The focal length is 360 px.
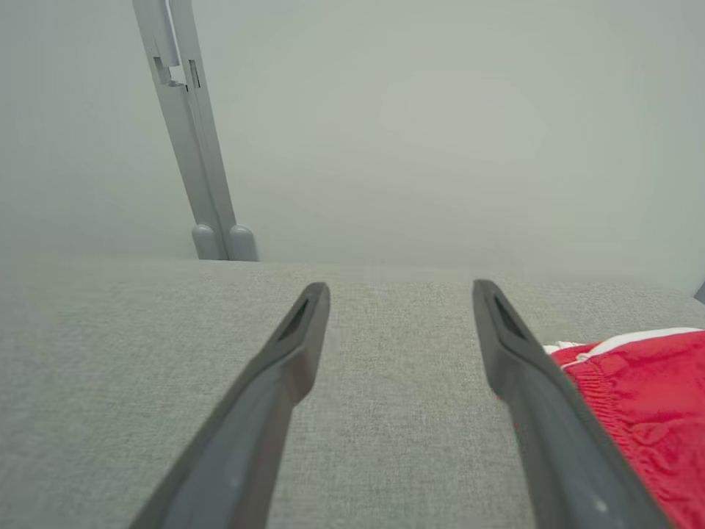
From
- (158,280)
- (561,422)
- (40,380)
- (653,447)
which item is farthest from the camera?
(158,280)

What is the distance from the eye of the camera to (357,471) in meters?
0.192

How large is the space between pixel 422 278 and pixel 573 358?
15.1 cm

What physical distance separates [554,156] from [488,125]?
0.389ft

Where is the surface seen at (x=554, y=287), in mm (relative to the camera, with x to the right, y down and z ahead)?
(193, 23, 333)

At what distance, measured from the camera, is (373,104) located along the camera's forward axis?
0.518m

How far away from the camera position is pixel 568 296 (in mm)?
322

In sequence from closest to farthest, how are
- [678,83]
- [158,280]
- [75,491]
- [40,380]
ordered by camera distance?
[75,491] → [40,380] → [158,280] → [678,83]

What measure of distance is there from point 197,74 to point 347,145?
0.750ft

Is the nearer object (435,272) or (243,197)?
(435,272)

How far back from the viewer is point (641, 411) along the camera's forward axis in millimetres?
176

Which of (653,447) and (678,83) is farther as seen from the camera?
(678,83)

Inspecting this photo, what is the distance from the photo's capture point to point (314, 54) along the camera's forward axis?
489mm

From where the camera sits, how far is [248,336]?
27.3 cm

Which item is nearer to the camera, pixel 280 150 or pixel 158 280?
pixel 158 280

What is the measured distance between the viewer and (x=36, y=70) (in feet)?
1.775

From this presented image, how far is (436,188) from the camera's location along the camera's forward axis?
0.580m

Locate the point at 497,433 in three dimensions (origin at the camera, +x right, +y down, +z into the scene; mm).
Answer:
(86, 101, 208)

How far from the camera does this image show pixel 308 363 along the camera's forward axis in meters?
0.087

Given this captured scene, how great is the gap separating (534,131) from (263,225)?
0.465m

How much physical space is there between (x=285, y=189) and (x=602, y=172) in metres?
0.510

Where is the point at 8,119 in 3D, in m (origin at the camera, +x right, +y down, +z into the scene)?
(-0.539, -0.228, 0.589)

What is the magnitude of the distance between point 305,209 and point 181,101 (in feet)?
0.776
